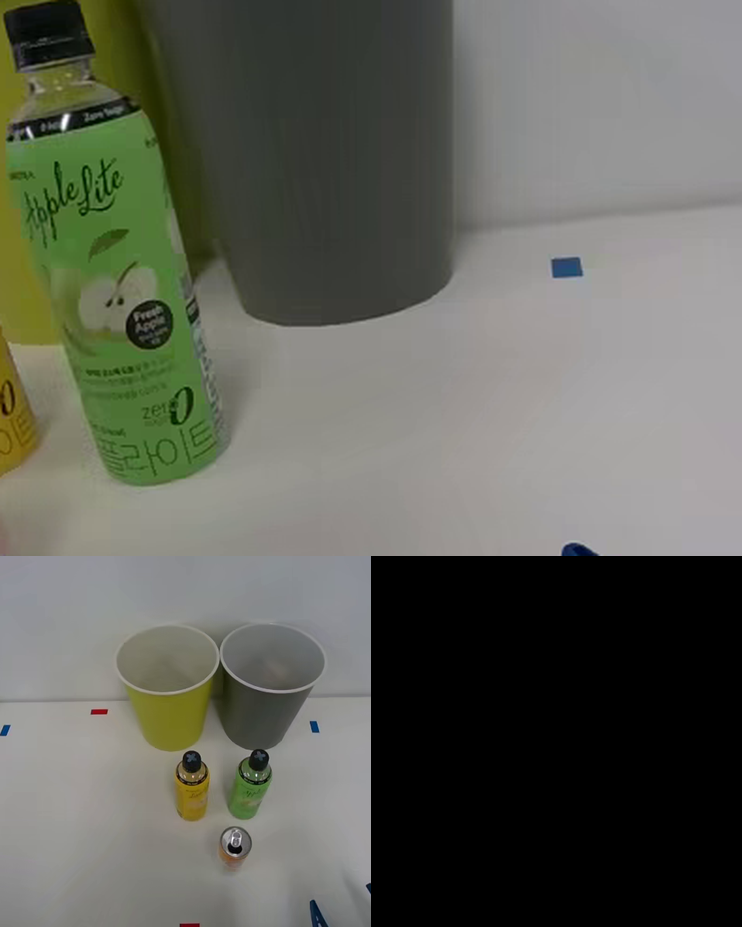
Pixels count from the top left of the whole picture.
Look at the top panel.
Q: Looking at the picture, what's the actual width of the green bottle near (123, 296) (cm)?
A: 6.1
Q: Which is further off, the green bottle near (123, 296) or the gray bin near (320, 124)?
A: gray bin
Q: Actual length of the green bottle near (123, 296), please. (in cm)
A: 19.9
